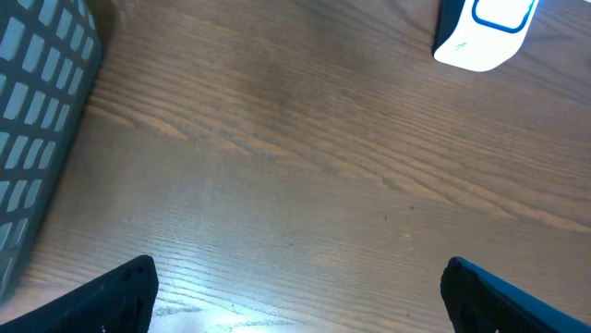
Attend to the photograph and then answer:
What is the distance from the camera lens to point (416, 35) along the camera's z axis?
40.2 centimetres

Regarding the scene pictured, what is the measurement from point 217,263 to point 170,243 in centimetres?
5.7

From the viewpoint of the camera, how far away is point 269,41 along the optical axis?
36.7 centimetres

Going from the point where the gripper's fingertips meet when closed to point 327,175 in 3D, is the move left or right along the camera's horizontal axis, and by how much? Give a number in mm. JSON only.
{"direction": "right", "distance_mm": 38}

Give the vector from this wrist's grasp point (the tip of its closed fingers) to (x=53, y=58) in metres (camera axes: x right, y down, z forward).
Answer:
(-0.192, -0.119, 0.139)

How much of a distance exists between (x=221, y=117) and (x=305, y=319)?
260mm

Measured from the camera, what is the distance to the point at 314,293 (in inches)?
14.18

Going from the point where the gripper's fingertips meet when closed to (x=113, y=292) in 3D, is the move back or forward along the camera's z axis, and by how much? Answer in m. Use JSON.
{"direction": "back", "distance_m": 0.018}

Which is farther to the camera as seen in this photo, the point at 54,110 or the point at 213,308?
the point at 213,308

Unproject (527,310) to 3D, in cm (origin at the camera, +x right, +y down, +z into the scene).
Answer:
(4.9, 3.0, 6.3)

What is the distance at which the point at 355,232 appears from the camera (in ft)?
1.224

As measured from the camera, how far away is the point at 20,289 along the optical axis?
12.13 inches

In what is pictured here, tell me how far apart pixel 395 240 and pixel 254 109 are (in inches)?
9.49

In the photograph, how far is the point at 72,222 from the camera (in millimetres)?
320

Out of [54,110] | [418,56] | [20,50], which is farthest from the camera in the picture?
[418,56]

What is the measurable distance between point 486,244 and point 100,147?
1.626 feet

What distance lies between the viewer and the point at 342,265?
0.368m

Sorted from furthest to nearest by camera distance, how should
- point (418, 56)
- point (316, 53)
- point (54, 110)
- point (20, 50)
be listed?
point (418, 56) > point (316, 53) > point (54, 110) > point (20, 50)

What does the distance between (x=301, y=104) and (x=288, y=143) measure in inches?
2.05

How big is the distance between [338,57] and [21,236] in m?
0.386

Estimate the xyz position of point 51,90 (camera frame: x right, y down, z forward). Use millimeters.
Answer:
(-203, -63, 245)

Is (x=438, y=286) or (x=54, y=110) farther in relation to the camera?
(x=438, y=286)

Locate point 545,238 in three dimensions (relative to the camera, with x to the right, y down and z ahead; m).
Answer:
(0.351, 0.100, 0.420)

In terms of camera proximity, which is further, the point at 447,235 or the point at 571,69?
the point at 571,69

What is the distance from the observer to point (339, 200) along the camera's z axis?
1.220ft

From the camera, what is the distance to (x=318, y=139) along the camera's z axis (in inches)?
14.62

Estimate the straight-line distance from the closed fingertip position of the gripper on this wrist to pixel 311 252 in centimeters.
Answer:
27.6
